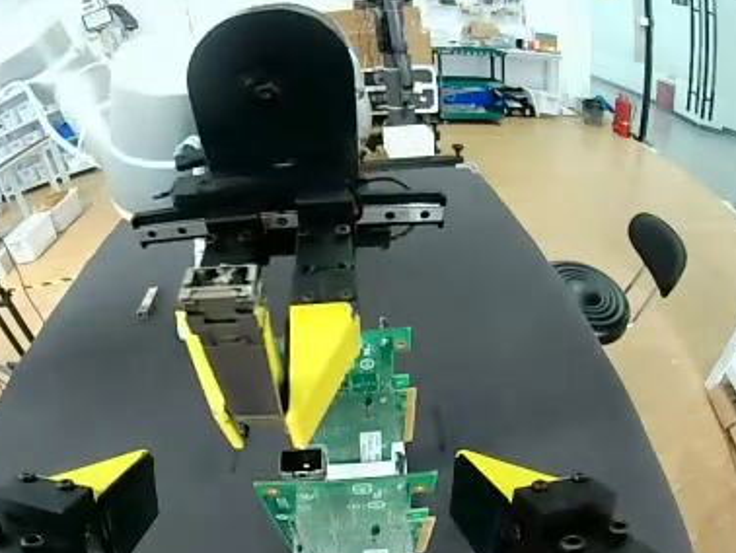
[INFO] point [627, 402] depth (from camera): 305 mm.
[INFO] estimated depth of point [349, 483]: 129 mm.
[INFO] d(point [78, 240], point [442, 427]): 3026 mm.
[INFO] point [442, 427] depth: 307 mm.
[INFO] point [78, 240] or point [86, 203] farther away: Point [86, 203].
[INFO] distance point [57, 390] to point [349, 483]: 400 mm.
